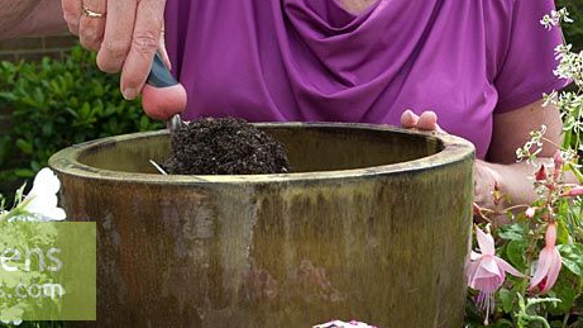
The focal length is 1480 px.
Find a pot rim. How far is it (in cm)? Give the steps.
Pixel: (430, 161)
Edge pixels: (51, 165), (472, 150)
Apparent size = √((472 - 51)² + (165 - 150)²) = 421 px
Actual size ≈ 35.6 cm
Distance from the camera = focal length × actual size / apparent size = 1480 × 35.6 / 421 = 125.1 cm
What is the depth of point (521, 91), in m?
1.80
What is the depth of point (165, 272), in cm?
117.7
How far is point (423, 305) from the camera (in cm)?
122.5
